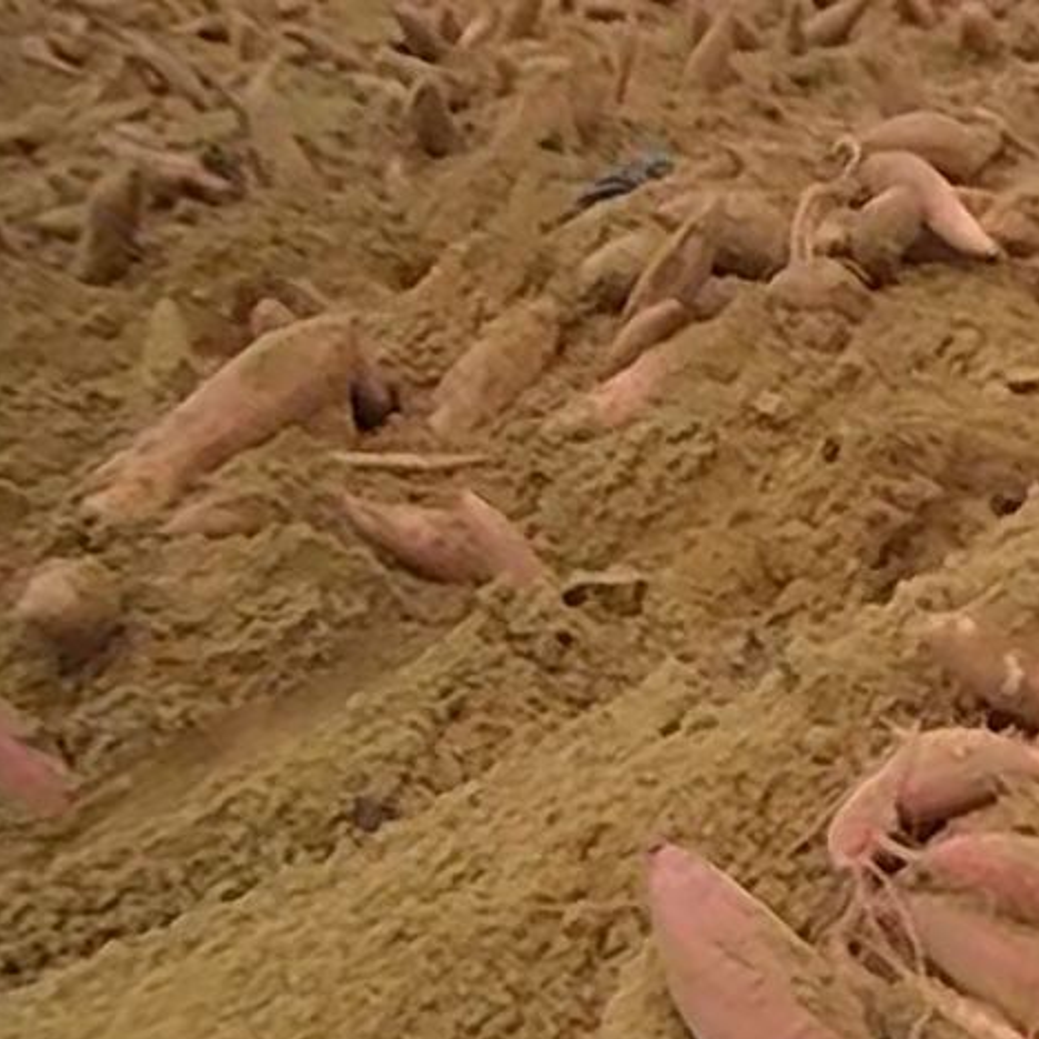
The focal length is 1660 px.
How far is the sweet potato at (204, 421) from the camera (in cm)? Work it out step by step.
Opposite edges: (81, 503), (360, 352)
True span ≈ 26.9 cm
Apparent span = √((360 - 81)² + (503 - 352)²) = 317 px
Distance from the camera = focal length · true span / apparent span = 1660 · 26.9 / 317 = 140.9 cm
